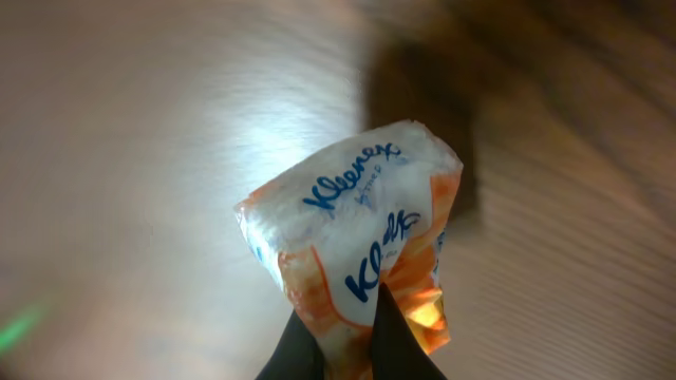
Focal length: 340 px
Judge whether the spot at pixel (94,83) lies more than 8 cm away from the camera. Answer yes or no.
yes
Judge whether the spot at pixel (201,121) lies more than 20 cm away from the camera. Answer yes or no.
no
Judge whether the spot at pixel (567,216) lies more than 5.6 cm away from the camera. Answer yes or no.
yes
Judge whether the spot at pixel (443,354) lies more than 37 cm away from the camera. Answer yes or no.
no
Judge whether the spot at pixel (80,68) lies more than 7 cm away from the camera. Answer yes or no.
yes
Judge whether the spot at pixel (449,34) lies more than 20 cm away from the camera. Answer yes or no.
no
